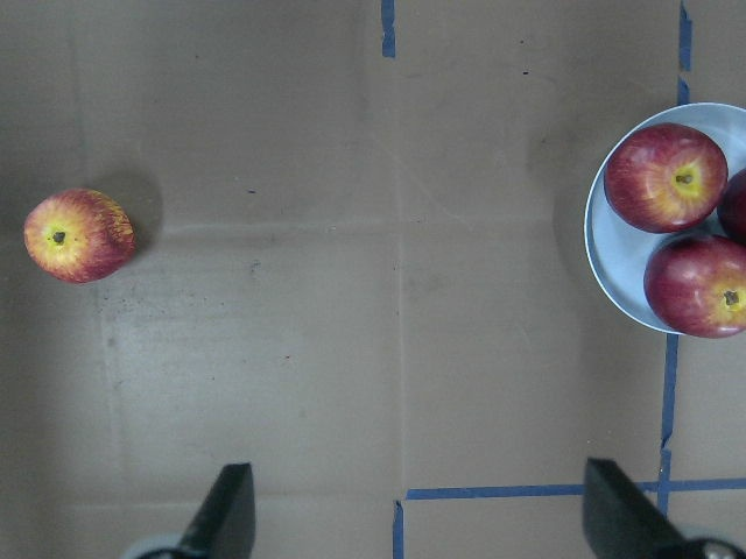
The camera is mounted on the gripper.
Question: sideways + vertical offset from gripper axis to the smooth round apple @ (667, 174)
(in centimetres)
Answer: Right 18.6 cm and up 10.9 cm.

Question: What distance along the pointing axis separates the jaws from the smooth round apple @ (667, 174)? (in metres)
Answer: Roughly 0.224 m.

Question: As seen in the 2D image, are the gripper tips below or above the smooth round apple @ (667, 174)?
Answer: Below.

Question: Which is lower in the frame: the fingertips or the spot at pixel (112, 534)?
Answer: The spot at pixel (112, 534).

